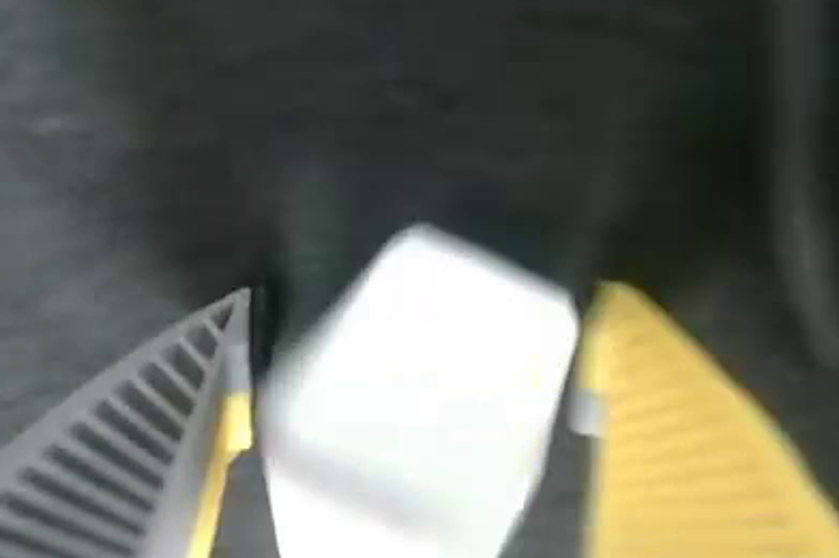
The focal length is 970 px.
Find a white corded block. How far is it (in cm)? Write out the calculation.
Location: (408, 413)
Edge pixels: (272, 380), (525, 506)
Span in the image = √((525 - 272)² + (506 - 380)²) = 283 px
Physical span ≈ 3.3 cm
Distance from the camera = focal length × physical span / span in the image = 970 × 3.3 / 283 = 11.3 cm
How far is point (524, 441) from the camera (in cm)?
11.3
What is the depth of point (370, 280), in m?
0.115
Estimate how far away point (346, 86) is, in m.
0.106
